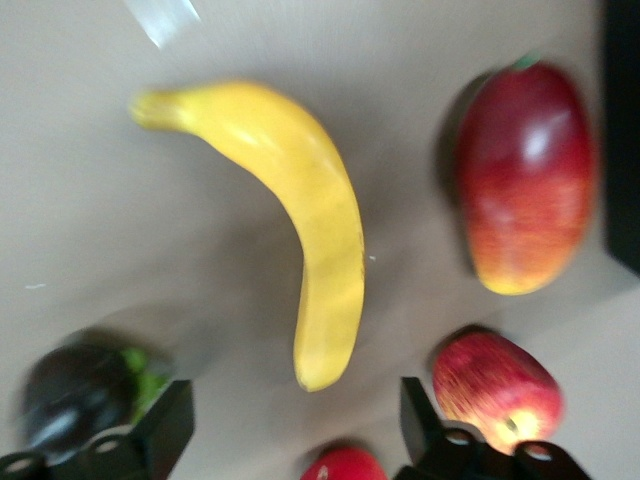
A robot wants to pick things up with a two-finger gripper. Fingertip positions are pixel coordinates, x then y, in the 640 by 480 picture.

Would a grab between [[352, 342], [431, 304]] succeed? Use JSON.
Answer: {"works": false, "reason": "finger_hits_object"}

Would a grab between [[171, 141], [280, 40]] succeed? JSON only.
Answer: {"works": false, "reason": "slips"}

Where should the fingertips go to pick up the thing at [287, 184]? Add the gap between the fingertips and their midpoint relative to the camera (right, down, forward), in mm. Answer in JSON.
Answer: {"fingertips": [[276, 245], [373, 198]], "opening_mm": 60, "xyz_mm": [1, -12, 215]}

